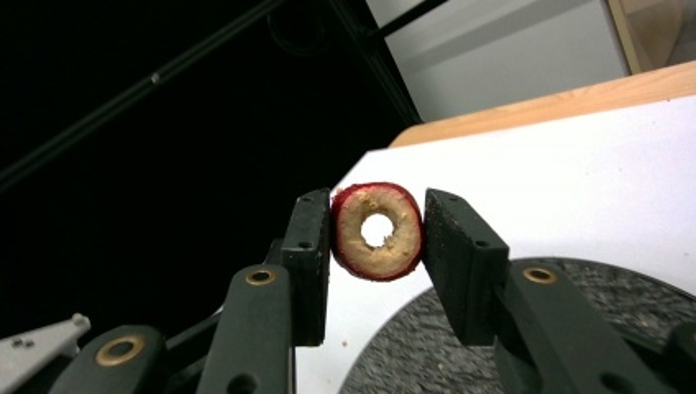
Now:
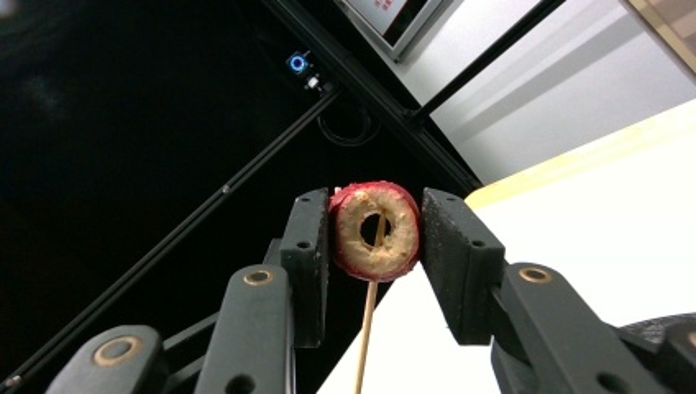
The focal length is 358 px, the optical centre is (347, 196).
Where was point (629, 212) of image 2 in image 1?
[536, 171]
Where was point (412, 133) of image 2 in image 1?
[365, 55]
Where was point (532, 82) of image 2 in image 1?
[489, 27]
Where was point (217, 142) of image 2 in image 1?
[147, 19]
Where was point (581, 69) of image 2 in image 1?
[536, 24]
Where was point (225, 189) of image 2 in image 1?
[155, 78]
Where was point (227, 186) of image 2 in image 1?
[157, 75]
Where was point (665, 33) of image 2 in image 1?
[614, 5]
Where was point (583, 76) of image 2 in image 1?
[535, 31]
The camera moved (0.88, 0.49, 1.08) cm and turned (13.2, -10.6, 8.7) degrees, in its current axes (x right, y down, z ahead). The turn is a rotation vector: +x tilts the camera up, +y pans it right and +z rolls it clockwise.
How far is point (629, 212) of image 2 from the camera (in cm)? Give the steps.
Same point in image 1: (536, 171)
Lens distortion: small
Without the rotation = (536, 171) rotated by (-13.2, 10.6, -8.7) degrees = (631, 218)
Shift in y = 218 - 212 = 6 px, too small to triangulate
Estimated depth ≈ 27.5 cm
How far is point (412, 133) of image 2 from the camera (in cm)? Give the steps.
Same point in image 1: (365, 55)
Lens distortion: small
Without the rotation = (365, 55) rotated by (-13.2, 10.6, -8.7) degrees = (415, 136)
Shift in x = 415 - 412 = 3 px, too small to triangulate
Estimated depth ≈ 140.1 cm
